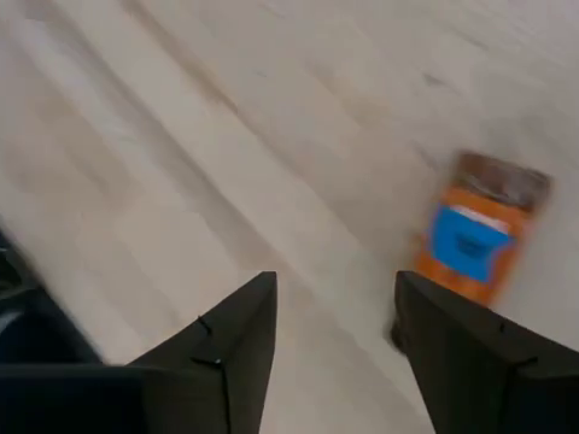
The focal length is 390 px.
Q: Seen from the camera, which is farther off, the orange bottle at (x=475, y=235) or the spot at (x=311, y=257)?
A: The spot at (x=311, y=257) lies farther out.
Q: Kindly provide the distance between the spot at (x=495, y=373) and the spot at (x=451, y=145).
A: My estimate is 6.8 in.
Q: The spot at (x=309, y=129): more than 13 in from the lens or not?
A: No.
